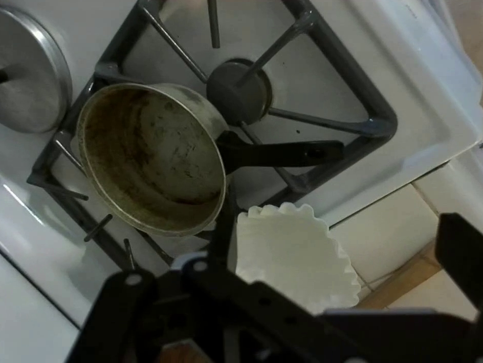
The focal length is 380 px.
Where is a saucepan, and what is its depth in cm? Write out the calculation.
Pixel: (162, 150)
Endpoints: (176, 236), (219, 112)
Size in pixels = √((219 - 176)² + (236 - 112)²) = 131 px
Actual size ≈ 13.9 cm
Depth = focal length × actual size / size in pixels = 380 × 13.9 / 131 = 40.3 cm
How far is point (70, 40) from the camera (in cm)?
44.6
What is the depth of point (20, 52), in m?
0.448
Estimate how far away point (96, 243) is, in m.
0.586
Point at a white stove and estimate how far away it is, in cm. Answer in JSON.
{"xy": [397, 38], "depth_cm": 31.2}
